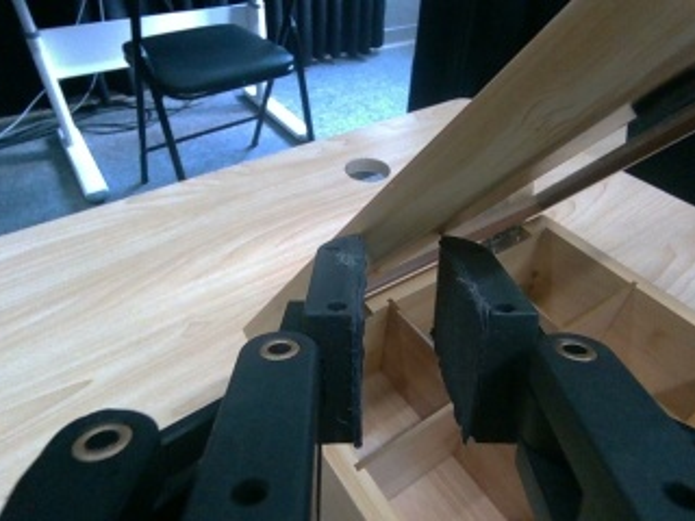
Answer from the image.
Query: Which has the larger distance to the camera, pixel (517, 126) or pixel (100, 124)?
Result: pixel (100, 124)
Query: Point to the lid, then give the depth in meters.
Result: (550, 120), 0.07 meters
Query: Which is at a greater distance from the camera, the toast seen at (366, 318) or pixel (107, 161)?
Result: I can't spot any toast.
Query: How far back from the lens is pixel (387, 259)? Measure in meters. No need to be exact.
Result: around 0.13 meters
